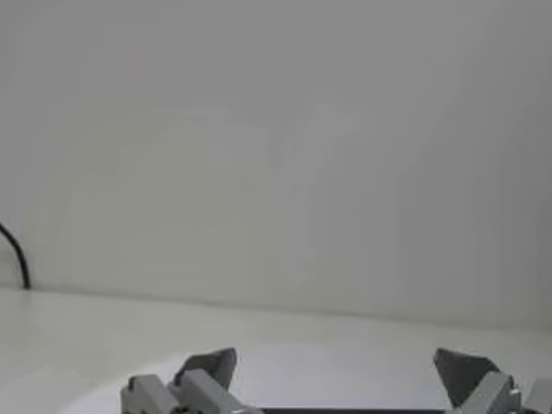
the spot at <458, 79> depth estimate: 21.1 in.
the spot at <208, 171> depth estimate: 23.0 in.
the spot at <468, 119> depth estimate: 21.3 in.
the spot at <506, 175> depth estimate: 21.5 in.
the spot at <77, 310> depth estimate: 22.2 in.
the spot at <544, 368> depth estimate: 18.6 in.
